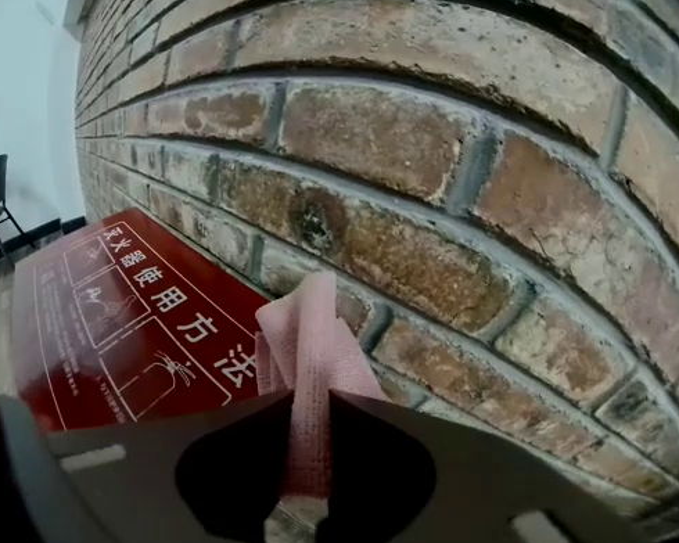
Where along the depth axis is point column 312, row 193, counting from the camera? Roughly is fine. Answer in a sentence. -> Looking through the camera, point column 312, row 193 is about 13 cm away.
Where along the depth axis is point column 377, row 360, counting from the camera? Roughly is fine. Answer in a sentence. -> Looking through the camera, point column 377, row 360 is about 16 cm away.
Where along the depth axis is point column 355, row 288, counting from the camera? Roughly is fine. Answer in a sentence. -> Looking through the camera, point column 355, row 288 is about 14 cm away.
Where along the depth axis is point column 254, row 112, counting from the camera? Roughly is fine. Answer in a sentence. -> Looking through the camera, point column 254, row 112 is about 12 cm away.
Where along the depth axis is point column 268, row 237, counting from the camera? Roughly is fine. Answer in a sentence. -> Looking through the camera, point column 268, row 237 is about 16 cm away.
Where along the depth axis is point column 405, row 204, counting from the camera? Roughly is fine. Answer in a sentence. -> Looking through the camera, point column 405, row 204 is about 11 cm away.
